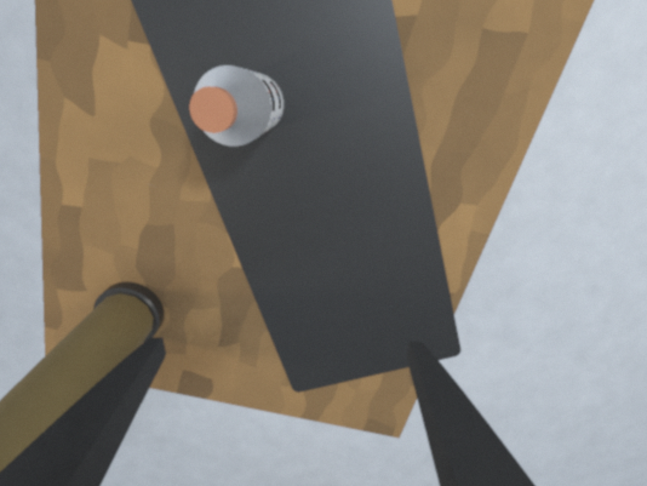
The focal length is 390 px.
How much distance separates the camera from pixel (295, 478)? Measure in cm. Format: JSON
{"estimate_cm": 163.3}

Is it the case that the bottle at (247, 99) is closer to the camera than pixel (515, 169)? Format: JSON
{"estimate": true}

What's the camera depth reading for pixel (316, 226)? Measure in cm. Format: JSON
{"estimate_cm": 50.1}

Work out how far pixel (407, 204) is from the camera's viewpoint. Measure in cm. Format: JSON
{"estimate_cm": 49.1}

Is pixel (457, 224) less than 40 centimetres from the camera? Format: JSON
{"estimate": false}

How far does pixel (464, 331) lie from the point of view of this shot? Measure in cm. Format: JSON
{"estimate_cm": 136.8}

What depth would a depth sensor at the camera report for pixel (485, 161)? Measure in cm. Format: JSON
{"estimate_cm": 47.4}

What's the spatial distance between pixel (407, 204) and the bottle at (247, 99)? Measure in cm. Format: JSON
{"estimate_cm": 25.8}

